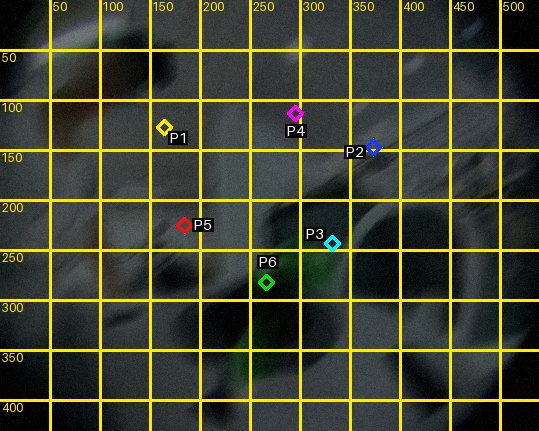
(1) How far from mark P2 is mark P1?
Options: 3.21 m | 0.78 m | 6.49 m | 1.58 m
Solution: 6.49 m
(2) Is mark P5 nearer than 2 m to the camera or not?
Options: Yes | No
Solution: No
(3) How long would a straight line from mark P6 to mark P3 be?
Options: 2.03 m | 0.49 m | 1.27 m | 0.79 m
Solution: 0.49 m
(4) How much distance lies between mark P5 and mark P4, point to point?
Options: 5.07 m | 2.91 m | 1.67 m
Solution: 5.07 m
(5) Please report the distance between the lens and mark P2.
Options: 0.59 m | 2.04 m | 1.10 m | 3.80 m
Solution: 3.80 m
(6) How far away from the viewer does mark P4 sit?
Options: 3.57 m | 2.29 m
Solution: 3.57 m
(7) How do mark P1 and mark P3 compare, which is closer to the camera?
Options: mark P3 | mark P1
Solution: mark P3
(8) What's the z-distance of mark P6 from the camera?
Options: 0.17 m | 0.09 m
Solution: 0.09 m
